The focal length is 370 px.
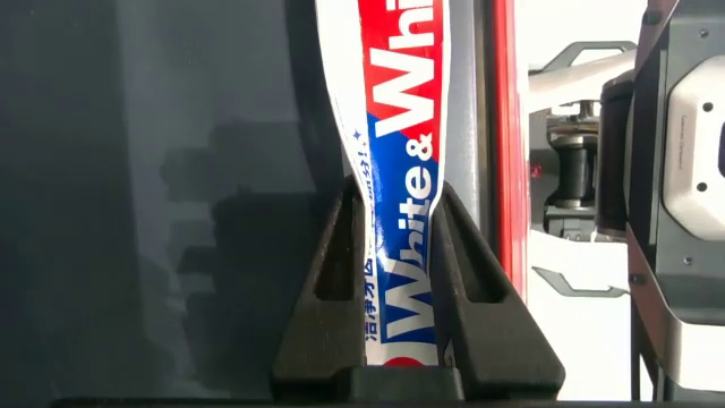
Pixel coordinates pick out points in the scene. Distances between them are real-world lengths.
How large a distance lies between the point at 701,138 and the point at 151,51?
0.371 m

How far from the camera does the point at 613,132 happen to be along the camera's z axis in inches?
14.22

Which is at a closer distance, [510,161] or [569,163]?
[510,161]

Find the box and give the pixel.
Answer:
[390,92]

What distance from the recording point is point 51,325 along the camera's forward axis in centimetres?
18.2

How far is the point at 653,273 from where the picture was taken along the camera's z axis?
0.293 metres

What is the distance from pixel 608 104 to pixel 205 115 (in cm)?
38.7

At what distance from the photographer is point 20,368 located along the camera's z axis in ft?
0.606

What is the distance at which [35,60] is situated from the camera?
16.9 centimetres

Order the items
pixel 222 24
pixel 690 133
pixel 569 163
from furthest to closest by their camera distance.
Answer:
pixel 569 163, pixel 690 133, pixel 222 24

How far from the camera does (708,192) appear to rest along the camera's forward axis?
278mm

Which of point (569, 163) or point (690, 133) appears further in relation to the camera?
point (569, 163)

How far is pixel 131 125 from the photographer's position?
16.8cm

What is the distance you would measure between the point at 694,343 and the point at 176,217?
0.359 meters

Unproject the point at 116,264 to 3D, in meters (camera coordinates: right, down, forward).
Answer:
(-0.118, 0.027, 0.176)

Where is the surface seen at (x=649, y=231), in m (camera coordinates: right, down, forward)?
(0.227, 0.020, 0.292)

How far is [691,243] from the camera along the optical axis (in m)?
0.287

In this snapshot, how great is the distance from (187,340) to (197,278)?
0.104 ft
